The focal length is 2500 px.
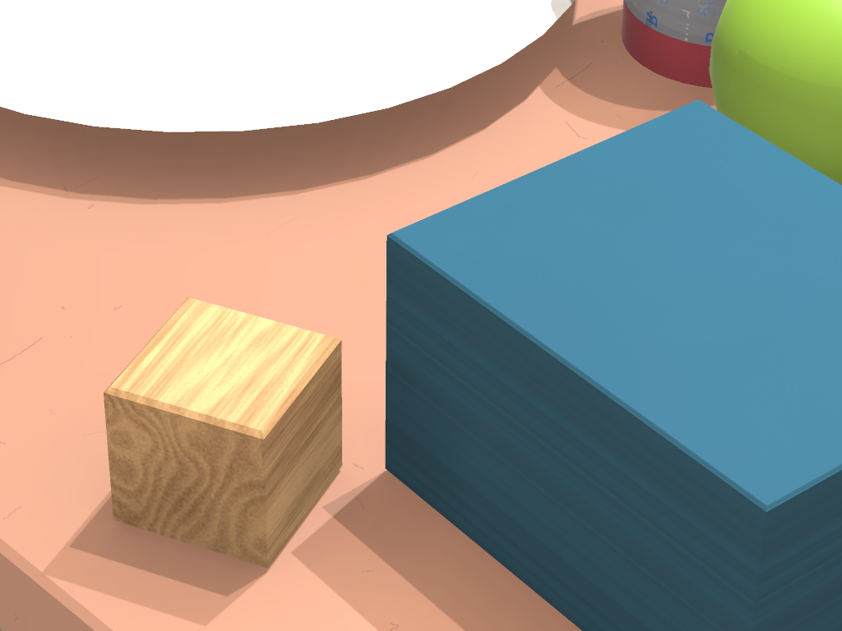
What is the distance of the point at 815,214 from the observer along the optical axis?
0.602 meters

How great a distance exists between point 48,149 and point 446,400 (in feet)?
0.686

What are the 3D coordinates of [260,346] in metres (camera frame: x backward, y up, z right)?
(-0.607, -0.007, -0.039)

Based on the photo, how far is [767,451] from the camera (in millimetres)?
529

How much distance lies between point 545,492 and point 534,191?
7.7 centimetres

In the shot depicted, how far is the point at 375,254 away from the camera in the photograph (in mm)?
714

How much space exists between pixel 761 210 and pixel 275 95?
211 mm

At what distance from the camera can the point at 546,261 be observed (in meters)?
0.584

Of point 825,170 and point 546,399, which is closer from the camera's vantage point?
point 546,399

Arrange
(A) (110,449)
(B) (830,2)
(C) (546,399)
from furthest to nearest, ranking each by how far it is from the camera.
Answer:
(B) (830,2) > (A) (110,449) > (C) (546,399)

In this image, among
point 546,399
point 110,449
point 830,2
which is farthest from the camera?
point 830,2

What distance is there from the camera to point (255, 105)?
0.755 m

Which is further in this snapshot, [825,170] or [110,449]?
[825,170]

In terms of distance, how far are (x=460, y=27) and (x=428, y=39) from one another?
0.43 inches

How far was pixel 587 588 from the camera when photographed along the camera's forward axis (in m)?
0.580

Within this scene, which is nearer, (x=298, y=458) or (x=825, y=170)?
(x=298, y=458)

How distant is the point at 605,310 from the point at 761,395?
0.146 ft

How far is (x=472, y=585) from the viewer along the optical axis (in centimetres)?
60.2

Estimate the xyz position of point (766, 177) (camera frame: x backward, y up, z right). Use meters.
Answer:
(-0.615, 0.034, 0.085)

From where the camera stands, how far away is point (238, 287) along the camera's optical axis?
0.700 m

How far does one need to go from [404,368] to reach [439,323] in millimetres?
25

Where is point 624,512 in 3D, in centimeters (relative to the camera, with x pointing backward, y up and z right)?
(-55.6, -4.4, 4.5)

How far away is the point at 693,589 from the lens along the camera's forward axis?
545 millimetres
